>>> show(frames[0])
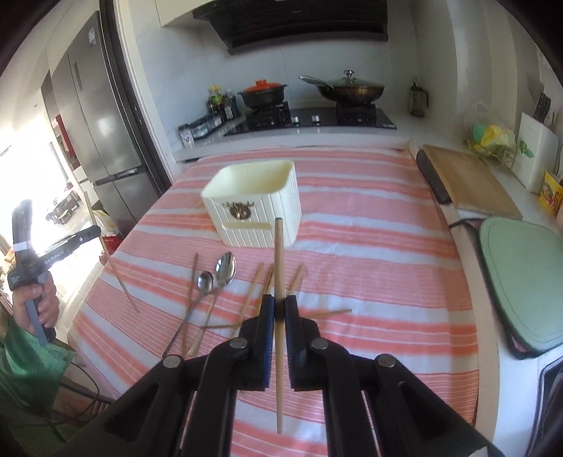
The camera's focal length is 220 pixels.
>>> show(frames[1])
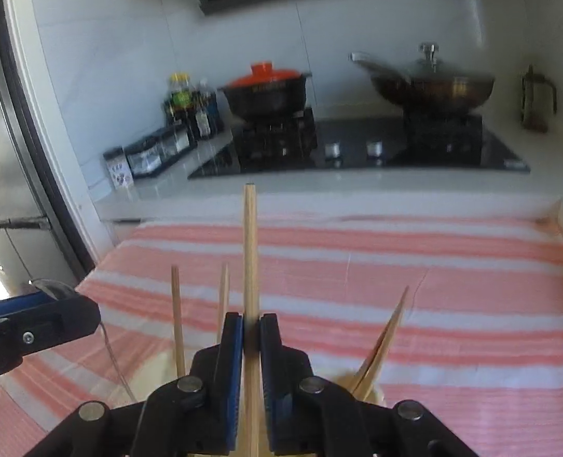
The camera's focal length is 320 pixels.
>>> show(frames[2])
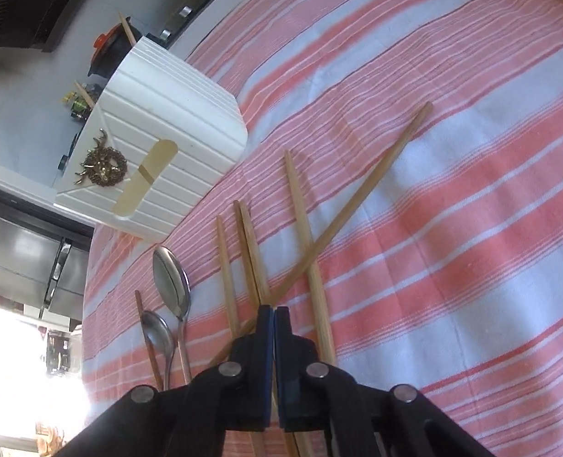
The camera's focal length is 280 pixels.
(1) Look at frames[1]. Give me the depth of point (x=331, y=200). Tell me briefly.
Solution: Roughly 21.4 in.
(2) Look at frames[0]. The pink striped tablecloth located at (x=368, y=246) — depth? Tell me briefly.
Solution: Its depth is about 14.8 in.
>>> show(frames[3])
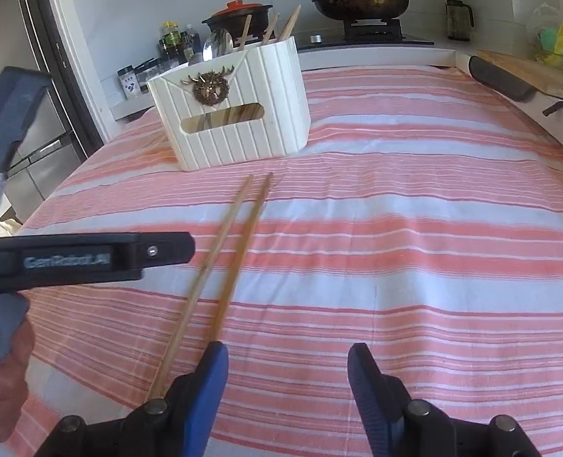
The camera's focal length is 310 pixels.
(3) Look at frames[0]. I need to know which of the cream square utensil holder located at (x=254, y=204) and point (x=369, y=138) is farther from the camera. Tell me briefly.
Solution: The farther one is point (x=369, y=138).
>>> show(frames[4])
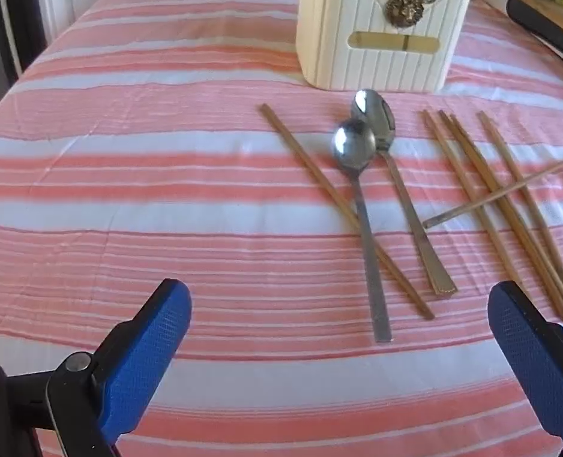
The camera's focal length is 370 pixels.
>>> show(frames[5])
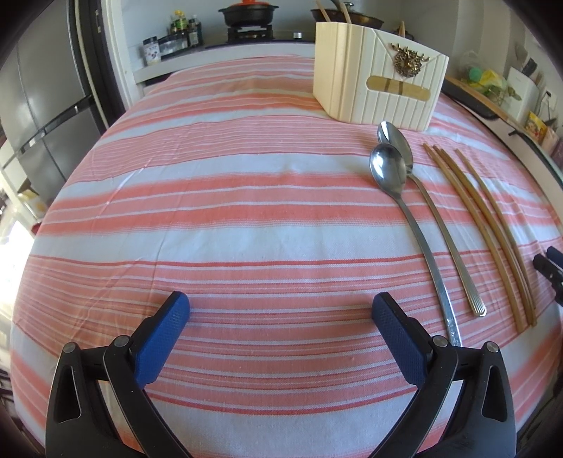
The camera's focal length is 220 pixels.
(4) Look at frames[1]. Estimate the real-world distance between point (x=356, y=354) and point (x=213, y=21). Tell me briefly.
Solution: The distance is about 43.5 in.
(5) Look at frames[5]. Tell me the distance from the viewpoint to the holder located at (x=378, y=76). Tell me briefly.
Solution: I'd say 6.9 in.
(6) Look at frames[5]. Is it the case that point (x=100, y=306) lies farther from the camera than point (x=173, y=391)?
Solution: yes
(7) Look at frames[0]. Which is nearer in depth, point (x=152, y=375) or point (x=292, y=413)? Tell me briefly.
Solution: It's point (x=152, y=375).
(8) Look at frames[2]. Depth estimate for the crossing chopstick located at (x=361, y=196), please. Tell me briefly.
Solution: It's 5.4 in away.
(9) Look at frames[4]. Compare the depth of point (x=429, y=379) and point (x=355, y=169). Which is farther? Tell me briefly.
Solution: The more distant is point (x=355, y=169).
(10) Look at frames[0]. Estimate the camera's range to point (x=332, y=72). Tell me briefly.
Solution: Looks like 35.9 in.
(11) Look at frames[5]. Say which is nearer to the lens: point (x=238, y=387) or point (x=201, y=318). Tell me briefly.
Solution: Point (x=238, y=387) is closer.
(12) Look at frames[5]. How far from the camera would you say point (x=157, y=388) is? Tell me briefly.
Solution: The depth is 3.0 in.
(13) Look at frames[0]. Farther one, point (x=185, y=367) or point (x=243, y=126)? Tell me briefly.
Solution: Point (x=243, y=126) lies farther out.
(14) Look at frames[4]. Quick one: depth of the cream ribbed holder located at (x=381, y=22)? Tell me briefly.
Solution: 11.6 in, roughly.
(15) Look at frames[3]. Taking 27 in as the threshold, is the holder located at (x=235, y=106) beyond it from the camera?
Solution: no
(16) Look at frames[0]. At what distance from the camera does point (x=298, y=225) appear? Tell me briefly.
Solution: 17.3 in.
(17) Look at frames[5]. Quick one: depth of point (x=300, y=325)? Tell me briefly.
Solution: 4.0 in from the camera.
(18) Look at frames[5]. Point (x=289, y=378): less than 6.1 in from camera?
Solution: yes
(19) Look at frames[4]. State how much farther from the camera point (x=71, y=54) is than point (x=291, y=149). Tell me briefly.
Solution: Looks like 4.3 in.
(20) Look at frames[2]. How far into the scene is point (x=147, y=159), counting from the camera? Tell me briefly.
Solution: Depth: 7.8 in.
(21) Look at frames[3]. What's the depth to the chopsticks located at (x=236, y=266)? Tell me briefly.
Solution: 8.2 in or so.
